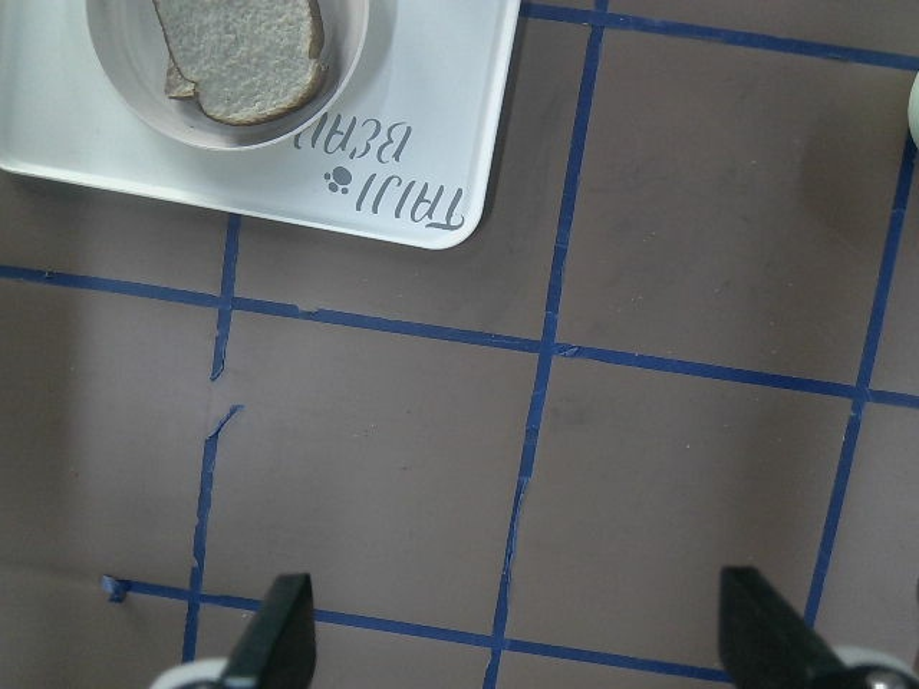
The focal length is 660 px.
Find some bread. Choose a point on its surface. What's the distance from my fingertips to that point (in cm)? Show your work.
Where the fingertips would meet: at (512, 589), depth ~ 16.0 cm
Bread: at (244, 56), depth ~ 46.4 cm
Ahead = object depth - fingertip depth = 46.4 - 16.0 = 30.4 cm
Right of the fingertips ~ -16.7 cm
Down from the fingertips ~ -25.9 cm
Straight-line distance = sqrt(ahead**2 + right**2 + down**2) = sqrt(30.4**2 + (-16.7)**2 + (-25.9)**2) = 43.3 cm
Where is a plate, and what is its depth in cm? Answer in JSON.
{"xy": [125, 32], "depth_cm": 48.8}
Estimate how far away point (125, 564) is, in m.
0.527
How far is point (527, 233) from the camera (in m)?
0.490
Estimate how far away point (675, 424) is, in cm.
50.3
